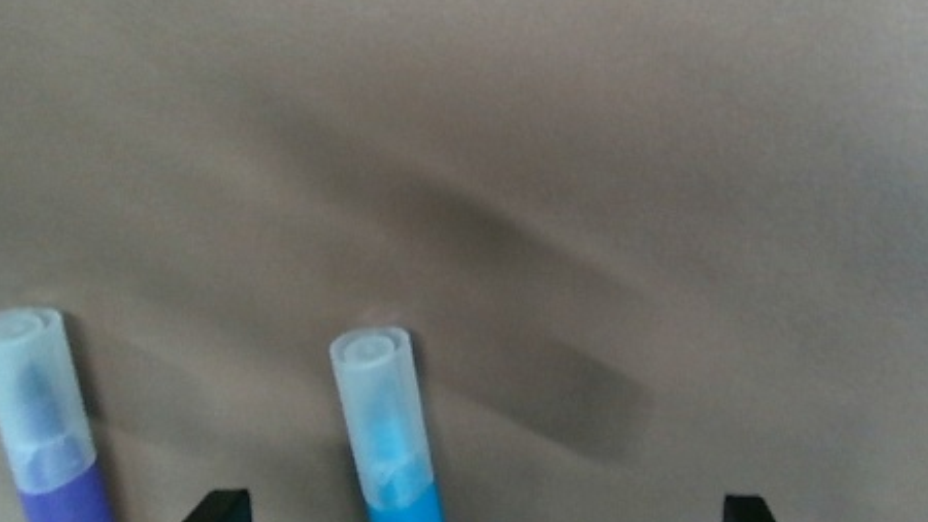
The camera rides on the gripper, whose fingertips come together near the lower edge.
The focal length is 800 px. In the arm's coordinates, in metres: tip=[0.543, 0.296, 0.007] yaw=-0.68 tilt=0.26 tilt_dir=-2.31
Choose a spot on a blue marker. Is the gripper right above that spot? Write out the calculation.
Blue marker: at (372, 360)
Going straight down, the gripper lands at: (500, 482)
Gap right in the image ≈ -0.023 m
Gap up in the image ≈ 0.035 m
Image right, in the arm's axes = (cos(yaw), sin(yaw)) = (cos(-0.68), sin(-0.68)) = (0.778, -0.629)
Image up, in the arm's axes = (-sin(yaw), cos(yaw)) = (0.629, 0.778)
Move = gap right × image right + gap up × image up = -0.023 × (0.778, -0.629) + 0.035 × (0.629, 0.778) = (0.004, 0.042) m
New position = tip + move = (0.543, 0.296) + (0.004, 0.042) = (0.547, 0.338) m
Distance to move = √(0.004² + 0.042²) = 0.042 m
Lined up (within 0.02 m)? 0.042 ≥ 0.02, so no
